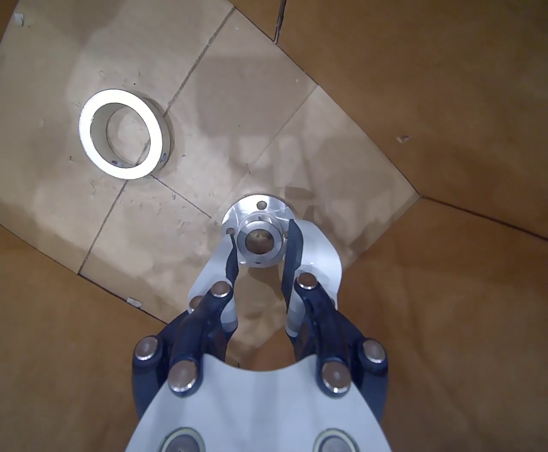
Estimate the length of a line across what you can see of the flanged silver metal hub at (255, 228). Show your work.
Actual size ~ 5.4 cm
Edges: (245, 264), (266, 195)
Size in the image = sqrt((266 - 245)**2 + (264 - 195)**2) = 72 px
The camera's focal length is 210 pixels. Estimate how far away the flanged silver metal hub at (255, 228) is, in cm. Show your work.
Depth = focal length * actual size / size in the image = 210 * 5.4 / 72 = 15.8 cm
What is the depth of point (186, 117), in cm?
13.8
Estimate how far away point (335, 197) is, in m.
0.163
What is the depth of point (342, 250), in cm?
18.2
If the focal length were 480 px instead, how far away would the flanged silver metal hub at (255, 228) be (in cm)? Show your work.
Depth = focal length * actual size / size in the image = 480 * 5.4 / 72 = 36.0 cm
